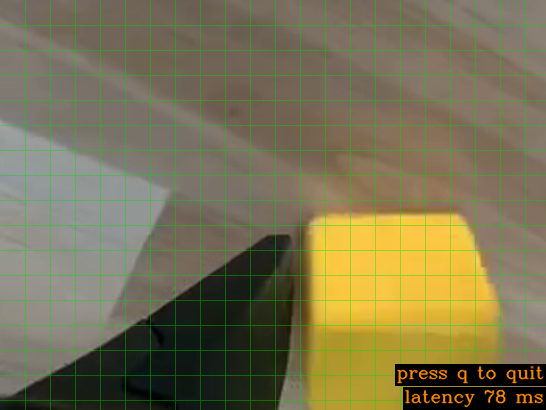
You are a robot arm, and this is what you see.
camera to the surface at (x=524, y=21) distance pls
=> 106 millimeters
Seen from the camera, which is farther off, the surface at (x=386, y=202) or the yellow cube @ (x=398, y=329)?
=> the surface at (x=386, y=202)
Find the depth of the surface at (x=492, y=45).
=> 109 millimeters
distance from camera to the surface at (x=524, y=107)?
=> 114 millimeters
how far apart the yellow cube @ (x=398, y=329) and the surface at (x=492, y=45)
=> 51 millimeters
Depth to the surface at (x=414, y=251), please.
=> 112 millimeters
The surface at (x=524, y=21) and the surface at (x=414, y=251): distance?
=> 44 millimeters
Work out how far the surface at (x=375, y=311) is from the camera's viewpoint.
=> 98 millimeters
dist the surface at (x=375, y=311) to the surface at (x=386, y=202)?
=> 33 millimeters
